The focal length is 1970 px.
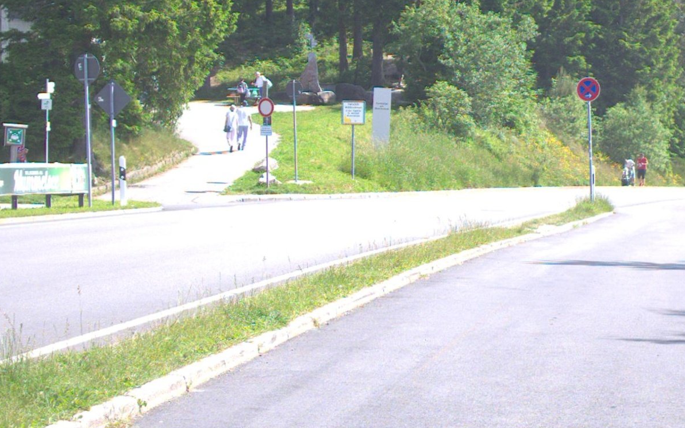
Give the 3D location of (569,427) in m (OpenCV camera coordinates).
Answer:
(1.22, 1.14, 10.61)

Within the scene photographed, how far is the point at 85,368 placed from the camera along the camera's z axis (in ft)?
37.3

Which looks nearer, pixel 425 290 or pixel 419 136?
pixel 425 290

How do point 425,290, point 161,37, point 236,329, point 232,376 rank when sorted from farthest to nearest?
point 161,37 → point 425,290 → point 236,329 → point 232,376

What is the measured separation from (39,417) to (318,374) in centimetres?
331

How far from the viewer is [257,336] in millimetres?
14001

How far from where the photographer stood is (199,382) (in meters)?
11.8

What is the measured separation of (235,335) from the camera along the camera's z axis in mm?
13986

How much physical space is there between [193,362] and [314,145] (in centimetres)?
5975

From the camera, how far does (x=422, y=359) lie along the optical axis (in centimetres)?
1357

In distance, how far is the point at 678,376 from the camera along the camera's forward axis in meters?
12.9

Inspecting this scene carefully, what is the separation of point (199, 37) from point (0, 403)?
49.8 meters

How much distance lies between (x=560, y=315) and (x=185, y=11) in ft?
141

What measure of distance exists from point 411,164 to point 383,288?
52.2 m

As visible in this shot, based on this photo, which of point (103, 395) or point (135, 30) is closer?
point (103, 395)

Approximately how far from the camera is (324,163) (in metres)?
66.6

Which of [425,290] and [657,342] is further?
[425,290]

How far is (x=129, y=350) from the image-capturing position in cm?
1271

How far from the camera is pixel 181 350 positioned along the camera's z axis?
12979 millimetres

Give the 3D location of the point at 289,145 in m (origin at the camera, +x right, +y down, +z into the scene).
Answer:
(-1.93, -2.52, 72.29)

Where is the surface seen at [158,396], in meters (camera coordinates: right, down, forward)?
(-1.02, 1.01, 11.00)

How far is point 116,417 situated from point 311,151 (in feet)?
198

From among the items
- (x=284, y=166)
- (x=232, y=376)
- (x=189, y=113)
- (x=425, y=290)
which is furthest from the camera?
(x=189, y=113)
